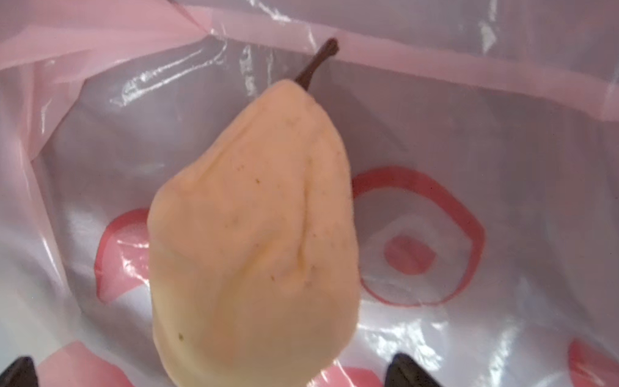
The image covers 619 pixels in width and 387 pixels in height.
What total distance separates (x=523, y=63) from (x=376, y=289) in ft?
0.274

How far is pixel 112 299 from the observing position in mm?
167

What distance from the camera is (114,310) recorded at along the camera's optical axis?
0.168 m

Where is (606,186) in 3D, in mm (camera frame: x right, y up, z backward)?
(88, 3, -154)

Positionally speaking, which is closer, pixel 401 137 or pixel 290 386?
pixel 290 386

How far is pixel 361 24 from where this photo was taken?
0.471 ft

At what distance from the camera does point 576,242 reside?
0.516 feet

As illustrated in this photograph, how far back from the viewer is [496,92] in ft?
0.484

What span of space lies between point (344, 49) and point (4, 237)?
164 mm

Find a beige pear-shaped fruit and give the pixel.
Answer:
(255,247)

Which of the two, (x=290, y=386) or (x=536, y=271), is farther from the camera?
(x=536, y=271)

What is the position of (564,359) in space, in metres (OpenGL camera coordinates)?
(0.079, -0.049, -0.165)

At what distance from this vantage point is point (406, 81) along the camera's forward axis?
0.484 ft

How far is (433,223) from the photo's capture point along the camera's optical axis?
15.7 cm

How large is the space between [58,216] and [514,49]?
17.8cm

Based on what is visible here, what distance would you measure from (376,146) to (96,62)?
0.111m

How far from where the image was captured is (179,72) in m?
0.147
